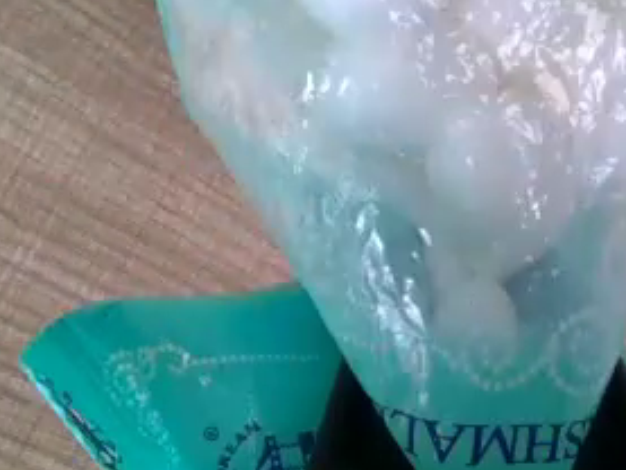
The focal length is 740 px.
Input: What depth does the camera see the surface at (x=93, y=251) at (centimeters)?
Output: 16.9 centimeters
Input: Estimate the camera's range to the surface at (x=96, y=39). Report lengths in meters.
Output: 0.170 meters
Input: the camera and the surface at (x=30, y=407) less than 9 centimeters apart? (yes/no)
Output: no
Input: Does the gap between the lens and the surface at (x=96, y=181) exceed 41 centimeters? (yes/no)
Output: no
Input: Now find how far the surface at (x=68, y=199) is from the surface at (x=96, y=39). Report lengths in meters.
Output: 0.035 meters
